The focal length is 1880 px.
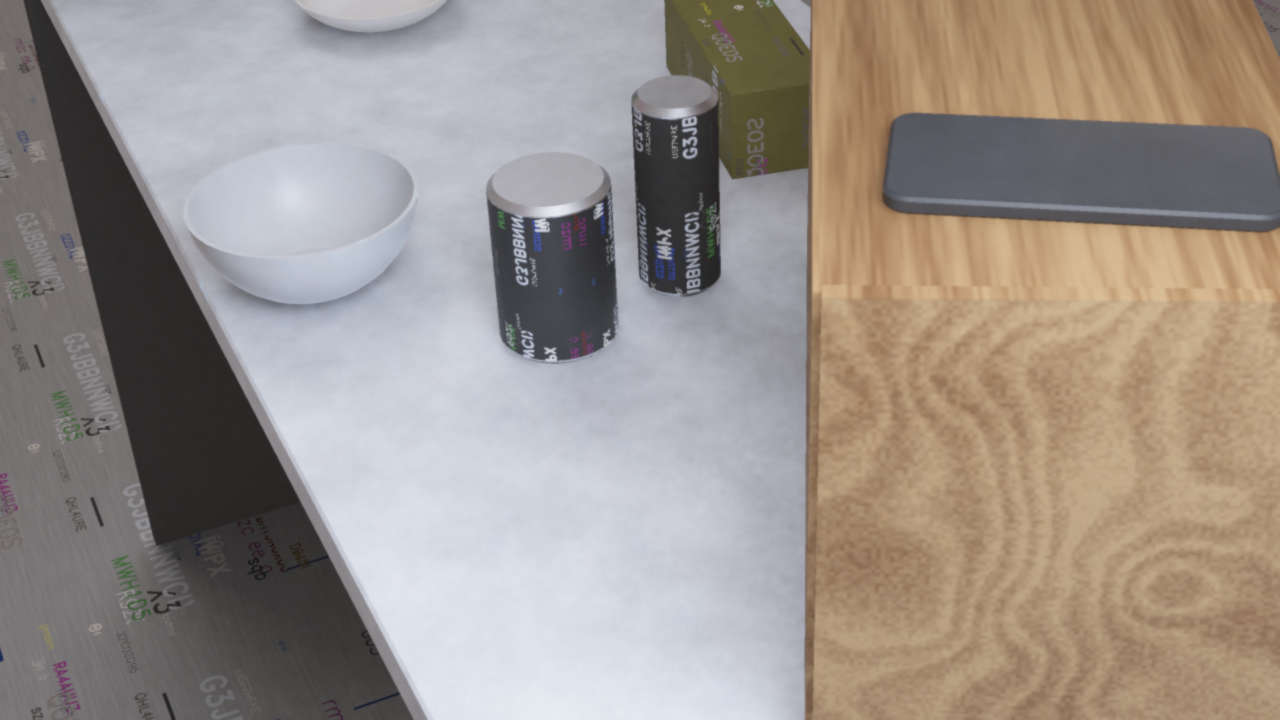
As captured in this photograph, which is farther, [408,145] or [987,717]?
[408,145]

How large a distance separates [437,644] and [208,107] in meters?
0.65

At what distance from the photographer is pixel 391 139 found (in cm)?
139.0

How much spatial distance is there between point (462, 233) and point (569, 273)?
192 mm

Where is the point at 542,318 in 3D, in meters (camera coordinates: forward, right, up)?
(1.119, -0.058, 0.025)

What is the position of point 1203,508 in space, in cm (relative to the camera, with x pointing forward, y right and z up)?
(76.0, 22.8, -6.0)

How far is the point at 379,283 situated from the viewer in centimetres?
122.5

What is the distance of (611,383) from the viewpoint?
1.12 meters

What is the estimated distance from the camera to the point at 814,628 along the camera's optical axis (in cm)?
81.8

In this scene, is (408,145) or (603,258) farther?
(408,145)

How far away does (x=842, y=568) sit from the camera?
79.3cm

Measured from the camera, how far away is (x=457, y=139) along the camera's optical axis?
138.6cm

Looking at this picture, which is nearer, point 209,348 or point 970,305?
point 970,305

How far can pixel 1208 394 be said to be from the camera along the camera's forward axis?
2.389ft

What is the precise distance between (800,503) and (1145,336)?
33.7 cm

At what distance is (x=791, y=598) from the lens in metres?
0.96

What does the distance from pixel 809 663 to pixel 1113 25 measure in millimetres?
341
